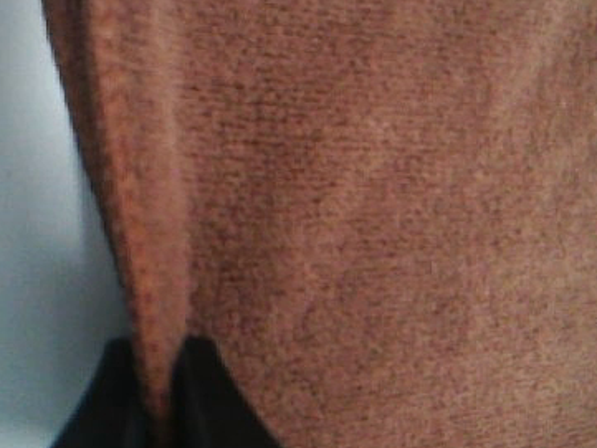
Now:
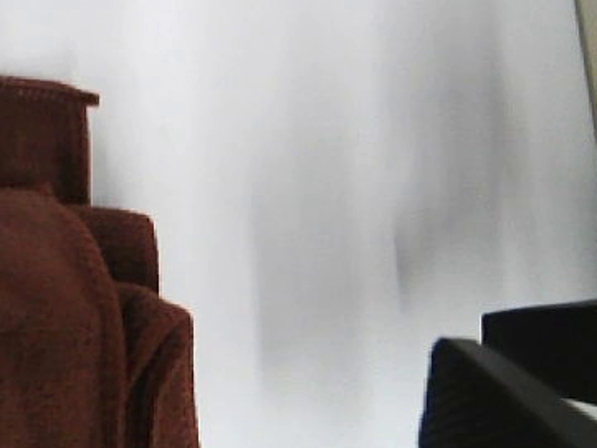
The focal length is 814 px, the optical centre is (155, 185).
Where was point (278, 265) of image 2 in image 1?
out of view
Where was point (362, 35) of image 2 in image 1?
out of view
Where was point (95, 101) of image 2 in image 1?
out of view
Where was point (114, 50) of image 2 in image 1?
out of view
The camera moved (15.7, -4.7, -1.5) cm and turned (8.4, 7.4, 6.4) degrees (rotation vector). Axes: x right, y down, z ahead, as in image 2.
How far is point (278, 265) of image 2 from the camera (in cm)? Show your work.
Same point in image 1: out of view, so can't triangulate
Depth by eye ≈ 28.8 cm
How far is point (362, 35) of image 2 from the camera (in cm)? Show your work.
Same point in image 1: out of view, so can't triangulate
Depth by eye ≈ 31.7 cm
